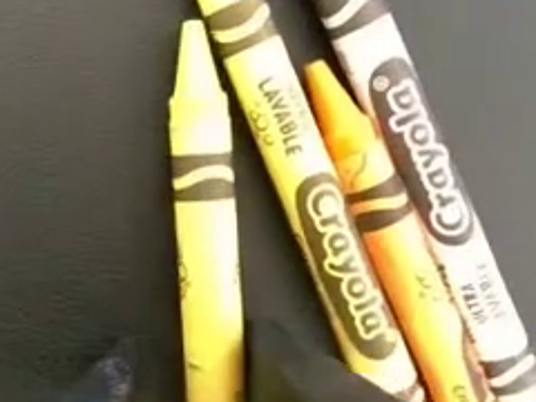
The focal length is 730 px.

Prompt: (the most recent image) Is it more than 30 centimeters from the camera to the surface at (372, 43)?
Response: no

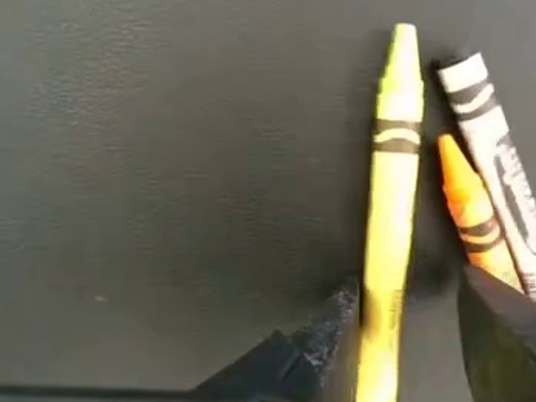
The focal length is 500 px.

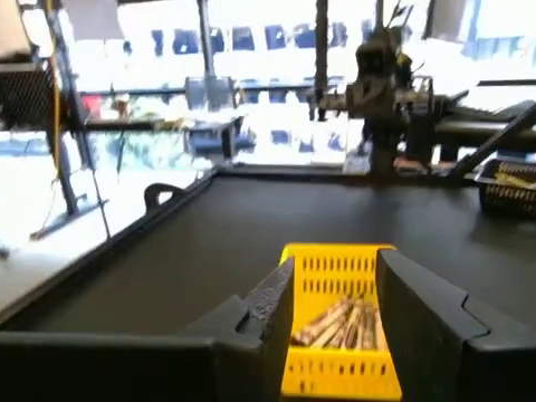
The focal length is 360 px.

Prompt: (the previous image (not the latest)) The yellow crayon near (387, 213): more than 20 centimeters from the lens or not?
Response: no

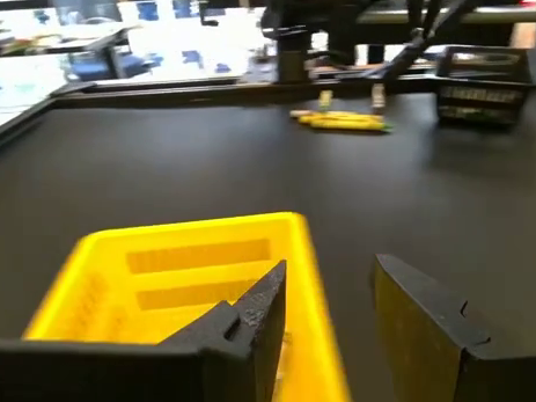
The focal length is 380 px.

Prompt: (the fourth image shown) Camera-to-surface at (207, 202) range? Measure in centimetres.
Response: about 32.9 centimeters

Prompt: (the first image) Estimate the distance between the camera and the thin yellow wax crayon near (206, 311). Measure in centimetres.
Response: about 10.2 centimeters

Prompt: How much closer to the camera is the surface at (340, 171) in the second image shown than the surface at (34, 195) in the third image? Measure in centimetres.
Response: 321.9 centimeters

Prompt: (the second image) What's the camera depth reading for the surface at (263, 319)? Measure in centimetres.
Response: about 10.1 centimeters

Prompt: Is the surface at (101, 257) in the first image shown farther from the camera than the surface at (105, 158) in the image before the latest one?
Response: no

